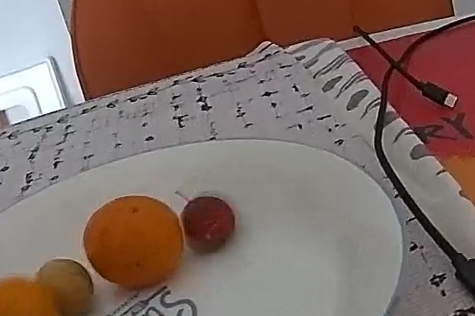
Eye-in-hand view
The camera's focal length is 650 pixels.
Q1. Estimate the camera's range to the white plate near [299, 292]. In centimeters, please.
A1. Approximately 24 cm.

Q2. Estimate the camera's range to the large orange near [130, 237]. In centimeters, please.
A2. Approximately 27 cm.

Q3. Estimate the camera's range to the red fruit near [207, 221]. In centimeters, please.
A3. Approximately 28 cm.

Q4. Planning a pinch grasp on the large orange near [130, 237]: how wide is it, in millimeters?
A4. Maybe 41 mm.

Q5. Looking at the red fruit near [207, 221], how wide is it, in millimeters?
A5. Something like 23 mm.

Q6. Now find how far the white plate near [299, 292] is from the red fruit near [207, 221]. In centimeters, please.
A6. About 6 cm apart.

